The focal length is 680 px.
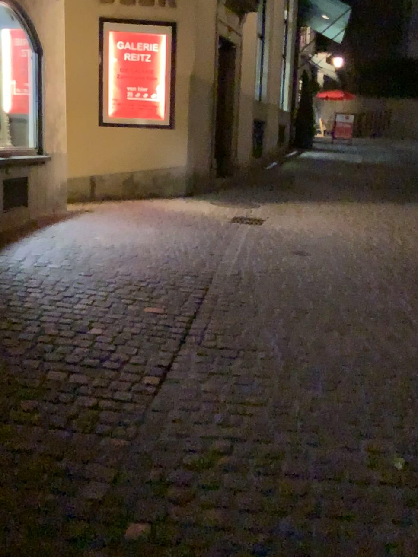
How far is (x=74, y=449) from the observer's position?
260 centimetres

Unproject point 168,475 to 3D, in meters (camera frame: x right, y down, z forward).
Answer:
(-0.14, 0.70, 2.47)

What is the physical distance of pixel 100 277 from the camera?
16.0 ft

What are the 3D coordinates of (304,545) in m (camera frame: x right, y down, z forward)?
(0.29, 0.80, 2.09)

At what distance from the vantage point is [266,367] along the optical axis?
3.47m

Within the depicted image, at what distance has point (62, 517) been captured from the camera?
2204 mm

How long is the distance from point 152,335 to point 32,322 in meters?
0.68

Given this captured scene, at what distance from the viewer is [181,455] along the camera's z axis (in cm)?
260

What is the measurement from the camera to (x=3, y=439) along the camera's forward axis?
8.47ft

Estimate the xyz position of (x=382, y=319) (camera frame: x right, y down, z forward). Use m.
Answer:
(1.08, 0.25, 4.27)

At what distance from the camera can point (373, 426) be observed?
286cm

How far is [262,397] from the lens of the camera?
10.3ft

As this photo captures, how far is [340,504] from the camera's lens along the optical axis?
231 centimetres
